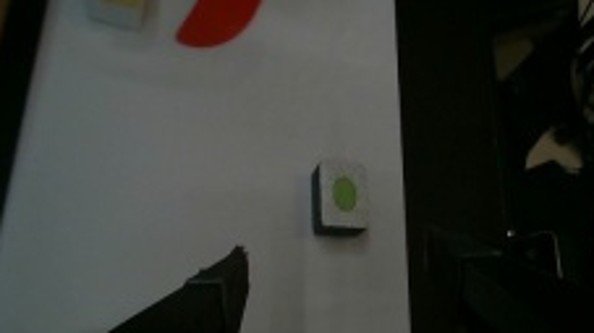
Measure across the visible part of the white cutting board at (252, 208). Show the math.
Real span: about 26.8 cm
Edge pixels: (6, 208), (401, 208)
Span in the image = 401 - 6 = 395 px
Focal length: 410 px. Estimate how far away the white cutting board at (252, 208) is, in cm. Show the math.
Distance from the camera = focal length * real span / span in the image = 410 * 26.8 / 395 = 27.8 cm
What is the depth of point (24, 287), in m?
0.239
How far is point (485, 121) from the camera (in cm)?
38.7
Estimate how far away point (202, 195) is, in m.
0.285
